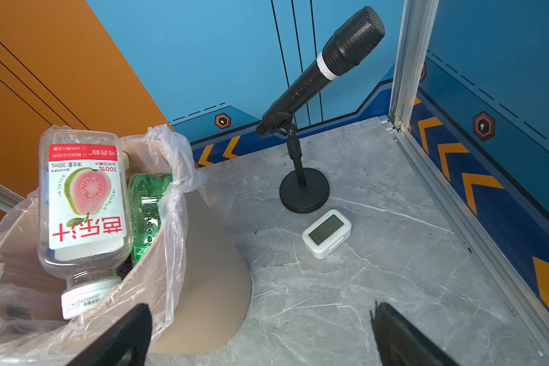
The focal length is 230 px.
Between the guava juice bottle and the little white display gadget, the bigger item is the guava juice bottle.
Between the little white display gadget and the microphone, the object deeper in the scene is the little white display gadget.
